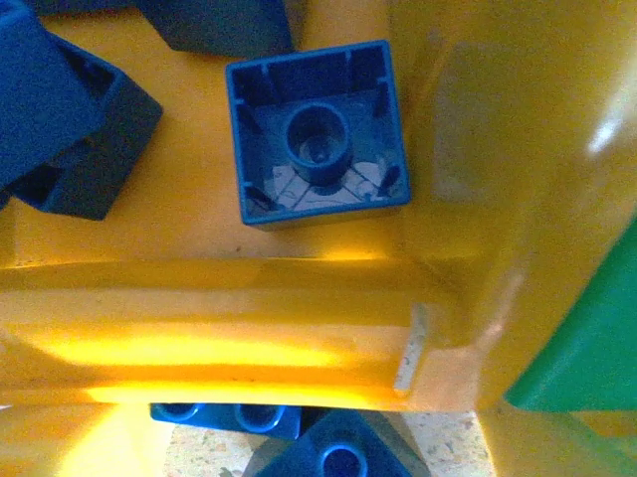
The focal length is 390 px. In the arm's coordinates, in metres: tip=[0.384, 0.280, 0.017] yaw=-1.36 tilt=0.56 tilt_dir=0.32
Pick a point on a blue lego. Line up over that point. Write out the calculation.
Blue lego: at (319, 149)
Where the gripper would land: (325, 386)
Error right in the picture ≈ 0.001 m
Error up in the picture ≈ 0.053 m
Picture right, in the arm's axes = (cos(yaw), sin(yaw)) = (cos(-1.36), sin(-1.36)) = (0.209, -0.978)
Picture up, in the arm's axes = (-sin(yaw), cos(yaw)) = (0.978, 0.209)
Move = error right · picture right + error up · picture up = 0.001 · (0.209, -0.978) + 0.053 · (0.978, 0.209) = (0.052, 0.010) m
Target = tip + move = (0.384, 0.280) + (0.052, 0.010) = (0.436, 0.290) m
Length of the move = √(0.052² + 0.010²) = 0.053 m
Already lined up (within 0.02 m)? 0.053 ≥ 0.02, so no
